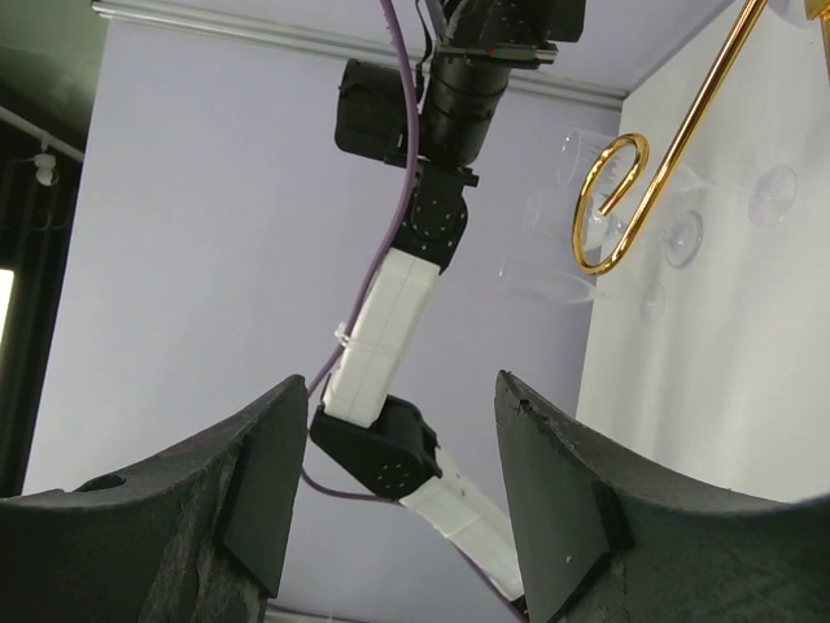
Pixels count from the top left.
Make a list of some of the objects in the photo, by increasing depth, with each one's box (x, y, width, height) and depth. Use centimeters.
- clear wine glass: [523, 188, 181, 81]; 61.0 cm
- clear wine glass: [499, 260, 166, 64]; 67.7 cm

